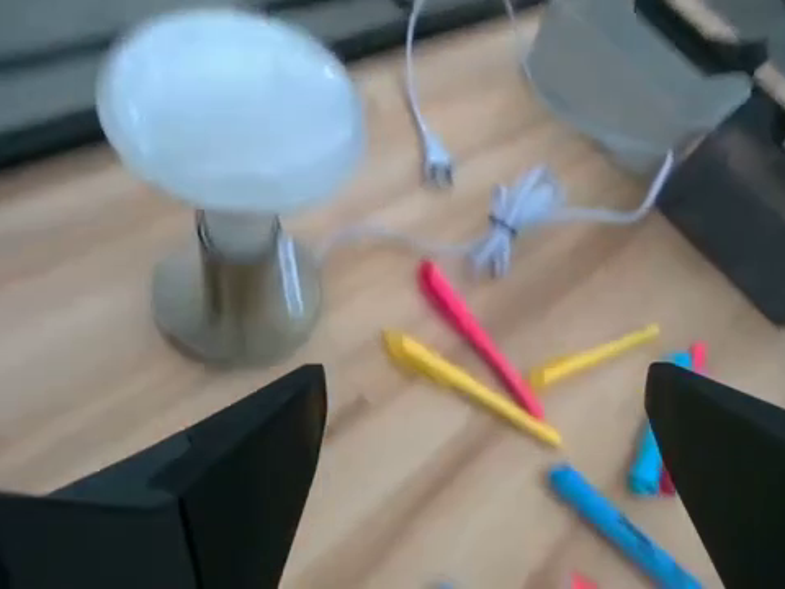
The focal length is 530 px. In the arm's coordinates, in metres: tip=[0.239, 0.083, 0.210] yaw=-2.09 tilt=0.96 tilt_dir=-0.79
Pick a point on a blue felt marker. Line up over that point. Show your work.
Blue felt marker: at (645, 473)
Spot straight below the gripper: (322, 538)
Error right in the image ~ 0.205 m
Error up in the image ~ 0.046 m
Image right, in the arm's axes = (cos(yaw), sin(yaw)) = (cos(-2.09), sin(-2.09)) = (-0.496, -0.868)
Image up, in the arm's axes = (-sin(yaw), cos(yaw)) = (0.868, -0.496)
Move = error right * image right + error up * image up = 0.205 * (-0.496, -0.868) + 0.046 * (0.868, -0.496) = (-0.062, -0.201) m
Target = tip + move = (0.239, 0.083) + (-0.062, -0.201) = (0.177, -0.118) m
Distance to move = sqrt((-0.062)**2 + (-0.201)**2) = 0.210 m
Lined up before the move (within 0.02 m)? 0.210 >= 0.02, so no
